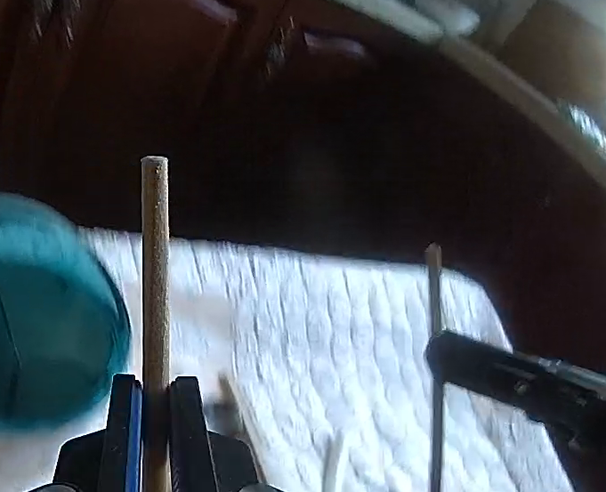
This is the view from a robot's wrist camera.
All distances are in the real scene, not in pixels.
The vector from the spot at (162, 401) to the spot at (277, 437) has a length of 0.328 meters.
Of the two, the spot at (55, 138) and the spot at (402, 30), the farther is the spot at (402, 30).
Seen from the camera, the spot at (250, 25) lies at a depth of 0.930 meters.
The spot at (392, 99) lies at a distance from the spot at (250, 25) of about 0.409 meters.
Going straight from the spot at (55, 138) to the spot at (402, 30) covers 0.728 meters.
